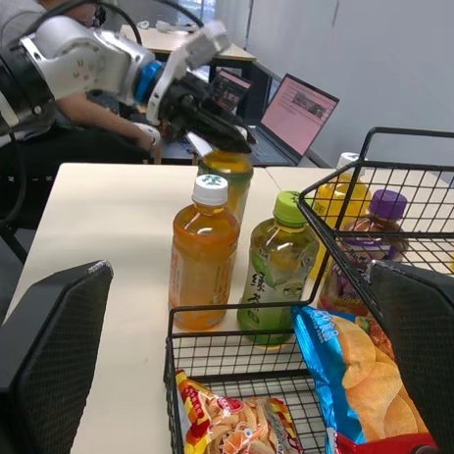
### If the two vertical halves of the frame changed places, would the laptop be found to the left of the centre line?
Yes

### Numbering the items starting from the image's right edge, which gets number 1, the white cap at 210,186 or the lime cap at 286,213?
The lime cap

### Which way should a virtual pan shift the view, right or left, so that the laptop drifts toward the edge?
Left

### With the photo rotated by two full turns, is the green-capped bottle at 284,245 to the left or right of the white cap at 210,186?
Right

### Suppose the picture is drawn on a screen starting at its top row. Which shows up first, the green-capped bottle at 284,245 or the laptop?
The laptop

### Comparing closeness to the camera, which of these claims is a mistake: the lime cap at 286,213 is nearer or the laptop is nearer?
The laptop is nearer

